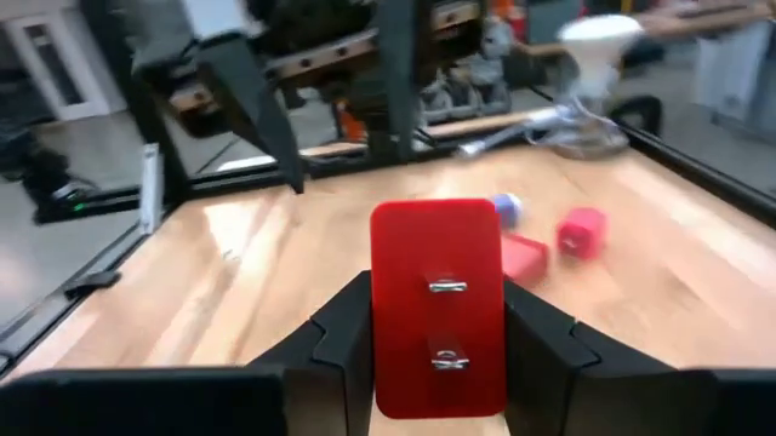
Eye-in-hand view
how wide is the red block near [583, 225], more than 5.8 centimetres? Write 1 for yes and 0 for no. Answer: 0
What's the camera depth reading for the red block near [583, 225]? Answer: 35.5 centimetres
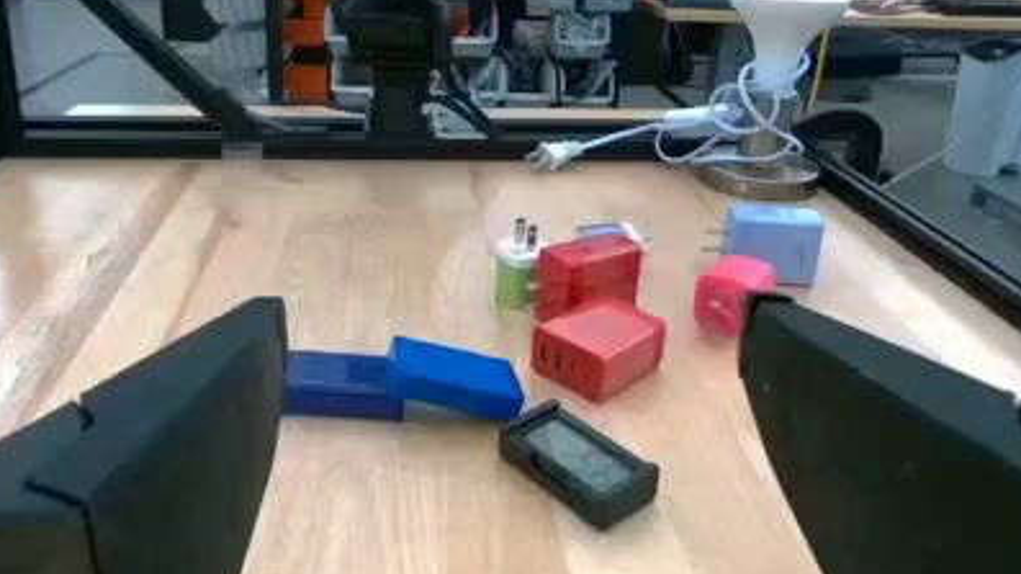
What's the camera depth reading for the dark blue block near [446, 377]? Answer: 38.3 centimetres
